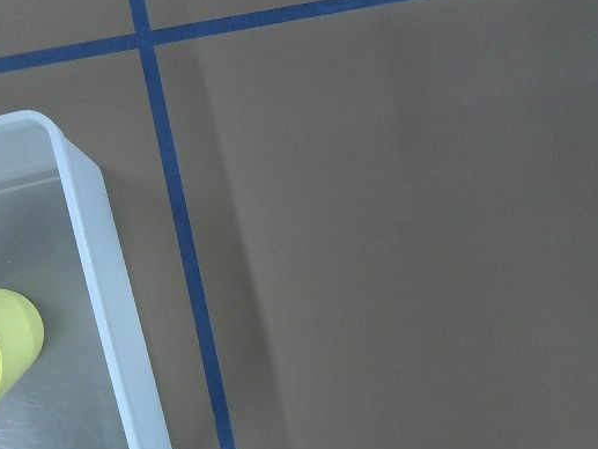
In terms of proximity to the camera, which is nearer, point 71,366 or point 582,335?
point 71,366

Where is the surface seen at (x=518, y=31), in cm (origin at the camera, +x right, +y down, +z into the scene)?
(15.1, -13.3, 37.5)

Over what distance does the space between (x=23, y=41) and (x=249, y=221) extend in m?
0.186

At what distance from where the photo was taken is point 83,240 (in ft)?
0.825

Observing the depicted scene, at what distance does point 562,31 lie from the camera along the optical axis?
37.9 cm

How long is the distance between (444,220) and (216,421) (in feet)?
0.669

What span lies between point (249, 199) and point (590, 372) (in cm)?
26.6

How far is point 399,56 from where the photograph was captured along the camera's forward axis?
0.367 metres

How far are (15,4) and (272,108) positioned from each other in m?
0.178

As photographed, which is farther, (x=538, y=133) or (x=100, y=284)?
(x=538, y=133)

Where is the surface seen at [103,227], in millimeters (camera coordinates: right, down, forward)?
(-112, 2, 305)

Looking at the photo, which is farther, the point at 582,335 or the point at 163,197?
the point at 582,335

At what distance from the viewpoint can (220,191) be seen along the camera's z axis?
1.165ft

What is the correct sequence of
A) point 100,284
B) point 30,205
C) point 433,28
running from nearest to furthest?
point 100,284 < point 30,205 < point 433,28

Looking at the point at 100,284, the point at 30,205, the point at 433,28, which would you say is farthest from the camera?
the point at 433,28

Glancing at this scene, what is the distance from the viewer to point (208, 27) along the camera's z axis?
0.355 metres

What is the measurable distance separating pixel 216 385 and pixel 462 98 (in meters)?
0.254

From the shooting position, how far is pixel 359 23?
365 mm

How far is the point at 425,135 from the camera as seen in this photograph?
0.369 metres

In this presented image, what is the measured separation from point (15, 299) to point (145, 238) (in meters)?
0.085

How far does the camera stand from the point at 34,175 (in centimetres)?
34.2

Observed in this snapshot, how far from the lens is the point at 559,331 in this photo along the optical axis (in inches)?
14.86

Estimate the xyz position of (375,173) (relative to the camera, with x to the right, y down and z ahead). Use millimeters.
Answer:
(51, -35, 365)
